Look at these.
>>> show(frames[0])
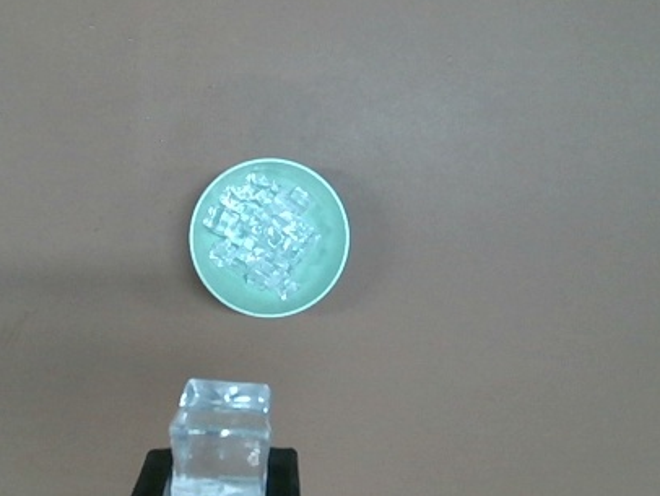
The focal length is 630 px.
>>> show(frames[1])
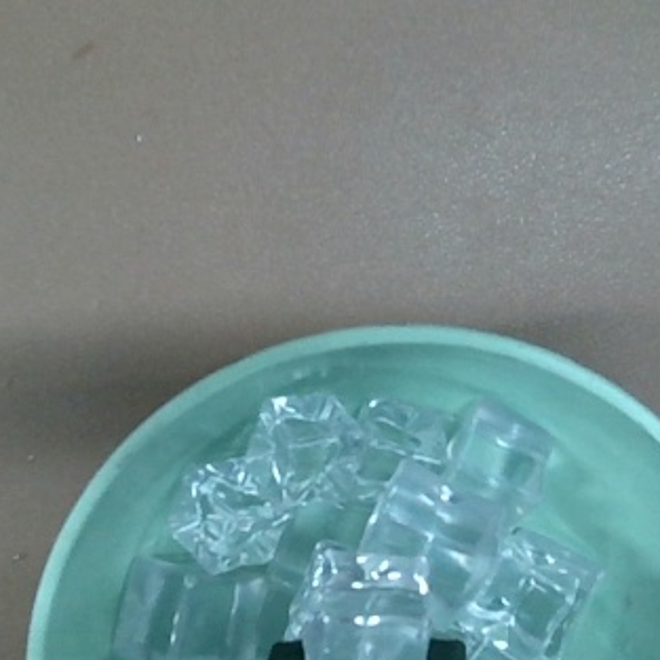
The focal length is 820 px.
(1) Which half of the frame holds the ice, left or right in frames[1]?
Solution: Right.
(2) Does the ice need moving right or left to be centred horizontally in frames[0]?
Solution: Right.
